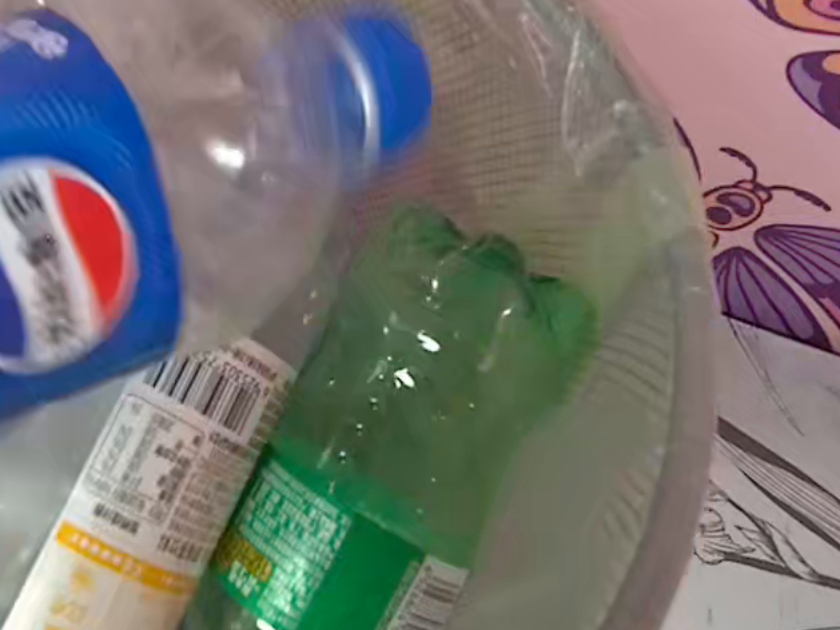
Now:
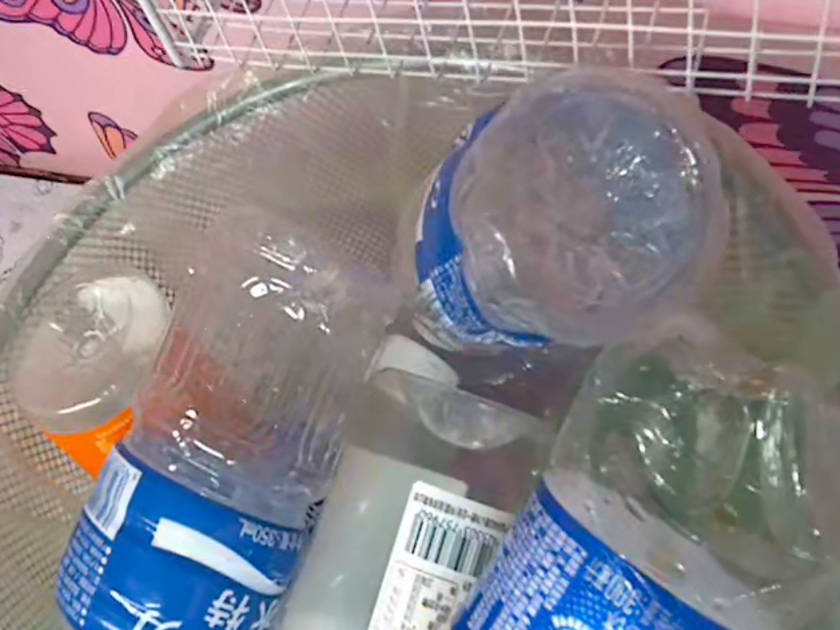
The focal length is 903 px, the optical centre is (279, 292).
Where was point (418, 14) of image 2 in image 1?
out of view
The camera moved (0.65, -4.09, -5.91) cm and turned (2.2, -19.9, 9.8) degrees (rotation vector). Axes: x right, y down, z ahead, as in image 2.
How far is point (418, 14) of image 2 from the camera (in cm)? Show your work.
Same point in image 1: out of view, so can't triangulate
Depth ≈ 26.4 cm
